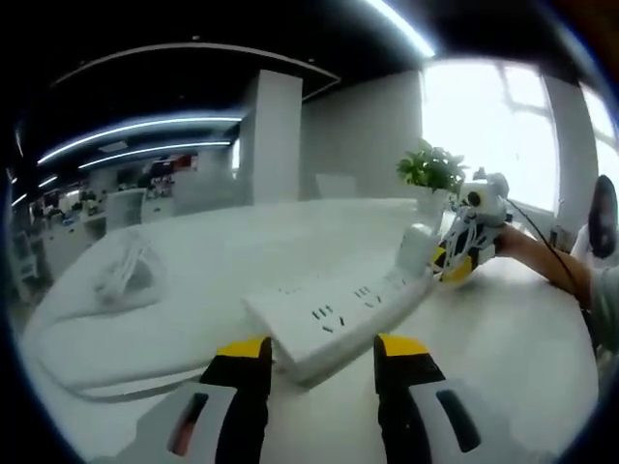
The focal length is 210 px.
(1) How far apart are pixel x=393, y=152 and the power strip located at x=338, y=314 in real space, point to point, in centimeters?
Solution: ~259.5 centimeters
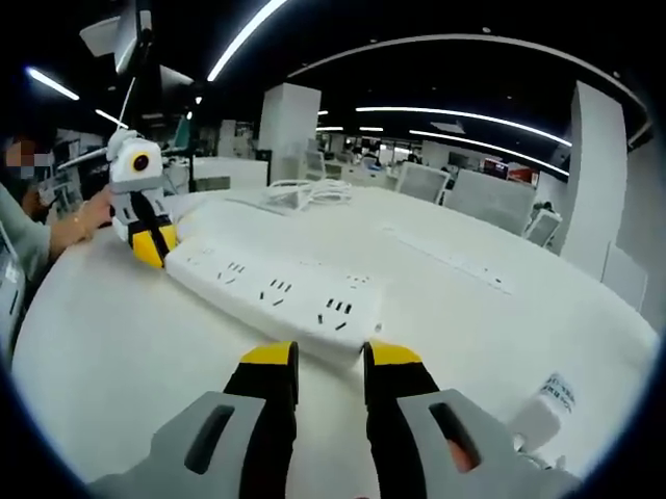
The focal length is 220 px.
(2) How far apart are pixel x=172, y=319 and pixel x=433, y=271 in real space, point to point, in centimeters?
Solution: ~30.1 centimeters
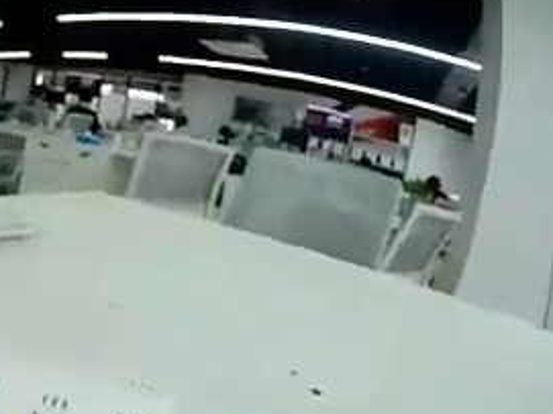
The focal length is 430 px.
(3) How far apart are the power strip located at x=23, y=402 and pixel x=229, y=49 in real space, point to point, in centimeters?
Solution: ~478.3 centimeters
